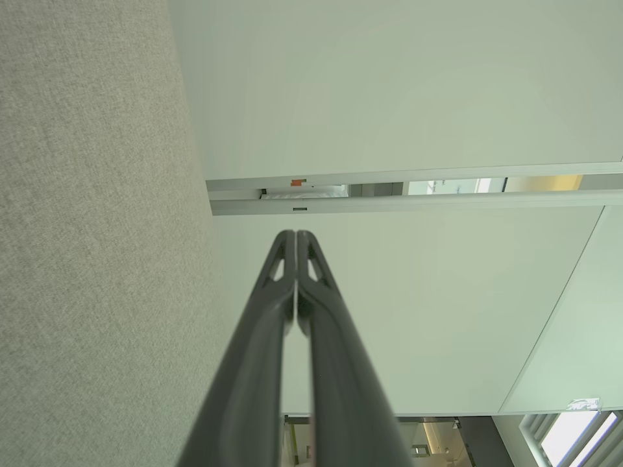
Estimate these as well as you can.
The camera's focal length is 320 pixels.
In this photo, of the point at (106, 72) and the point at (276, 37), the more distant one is the point at (276, 37).
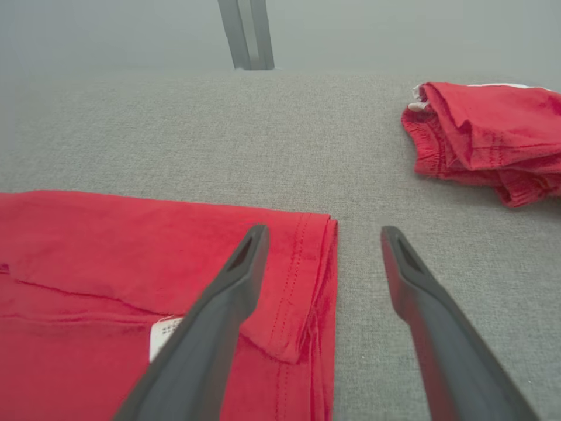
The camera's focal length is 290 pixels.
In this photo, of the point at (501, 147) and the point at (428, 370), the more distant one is the point at (501, 147).
